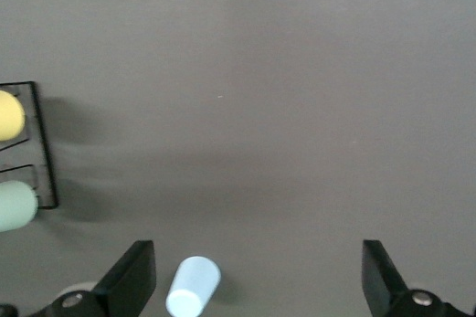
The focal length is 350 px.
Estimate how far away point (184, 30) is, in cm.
54.6
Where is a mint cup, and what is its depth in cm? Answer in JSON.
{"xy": [6, 206], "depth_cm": 49.8}
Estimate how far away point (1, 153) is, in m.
0.615
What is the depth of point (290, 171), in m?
0.585
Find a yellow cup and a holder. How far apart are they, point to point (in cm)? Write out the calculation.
Yellow cup: at (1, 115), depth: about 49.5 cm
Holder: at (21, 145), depth: about 61.0 cm
Offset in the image plane: about 7.3 cm
Depth offset = 61.0 - 49.5 = 11.5 cm
Distance = sqrt(offset in the image plane^2 + depth offset^2) = sqrt(7.3^2 + 11.5^2) = 13.6 cm
